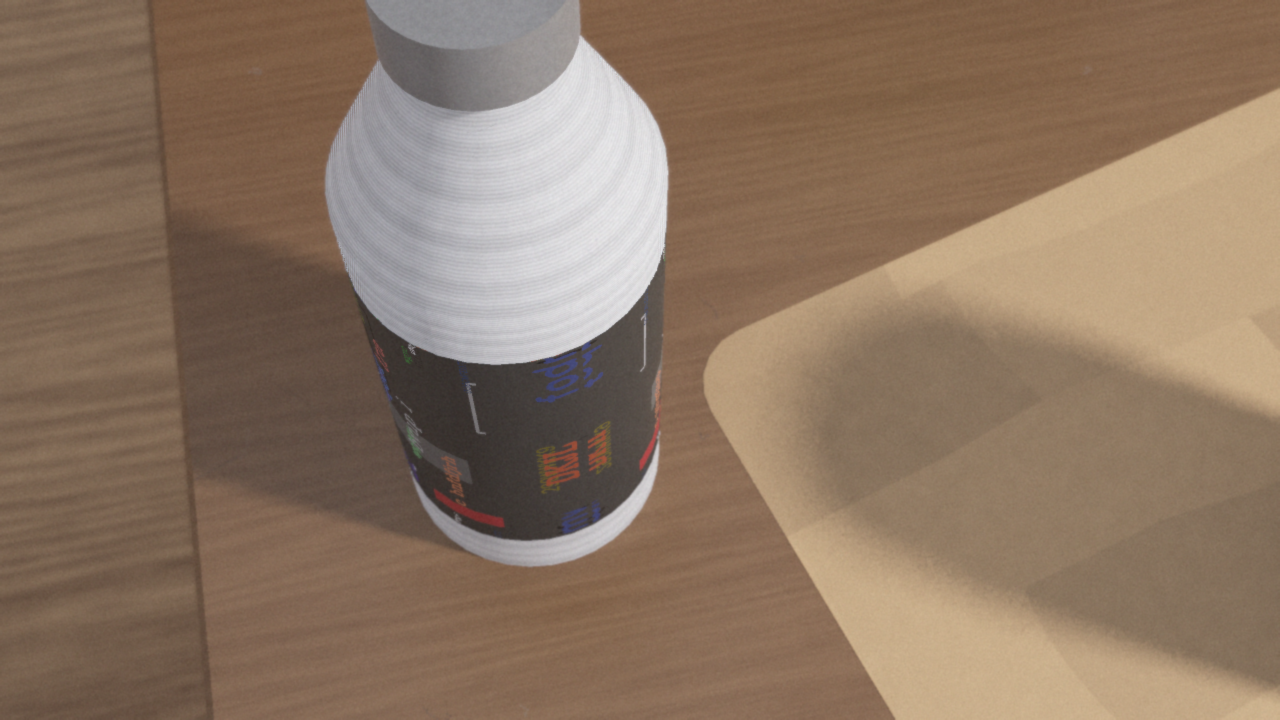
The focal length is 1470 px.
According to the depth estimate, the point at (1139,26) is 40.0cm from the camera.
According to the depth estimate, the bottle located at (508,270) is 22.5cm from the camera.
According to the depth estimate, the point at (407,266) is 22.8cm from the camera.
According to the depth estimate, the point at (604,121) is 22.5cm from the camera.
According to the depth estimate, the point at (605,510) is 31.0cm from the camera.
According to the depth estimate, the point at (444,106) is 20.6cm from the camera.
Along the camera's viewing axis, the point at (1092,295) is 35.8cm out.
